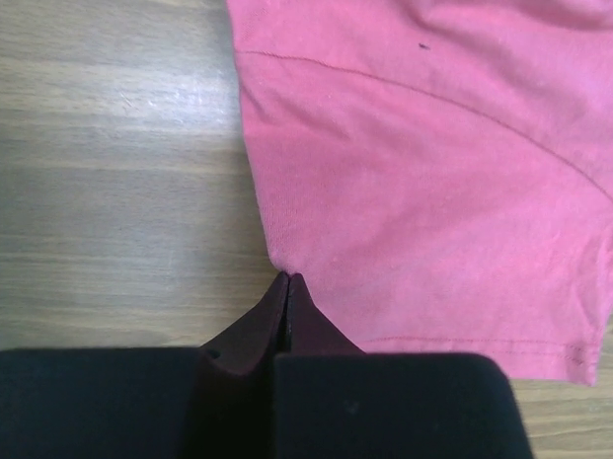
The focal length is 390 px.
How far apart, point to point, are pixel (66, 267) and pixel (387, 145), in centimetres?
15.6 centimetres
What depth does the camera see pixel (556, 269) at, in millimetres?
200 millimetres
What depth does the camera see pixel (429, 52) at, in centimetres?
16.8 centimetres
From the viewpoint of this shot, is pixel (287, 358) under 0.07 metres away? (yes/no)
Yes
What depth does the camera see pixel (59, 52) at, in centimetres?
15.5 centimetres
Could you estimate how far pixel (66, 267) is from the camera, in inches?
6.9 inches
